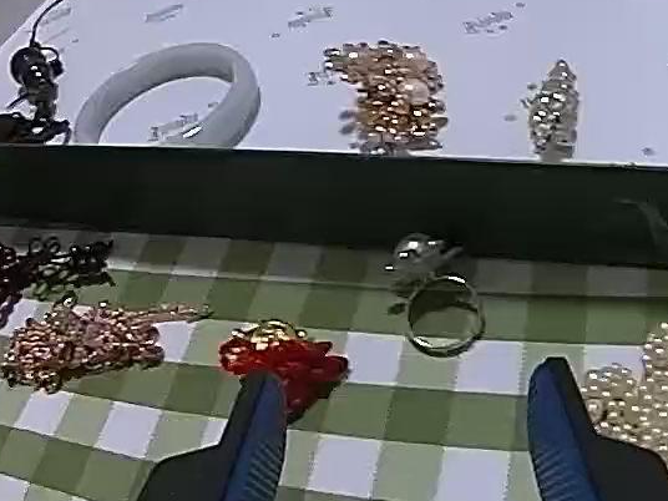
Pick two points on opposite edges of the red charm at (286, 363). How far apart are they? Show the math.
Physical size ≈ 2.6 cm
Endpoints: (242, 330), (326, 393)
Size in the image = √((326 − 242)² + (393 − 330)²) = 105 px
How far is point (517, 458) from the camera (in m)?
0.156
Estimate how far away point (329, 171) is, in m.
0.183
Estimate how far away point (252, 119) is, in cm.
25.3
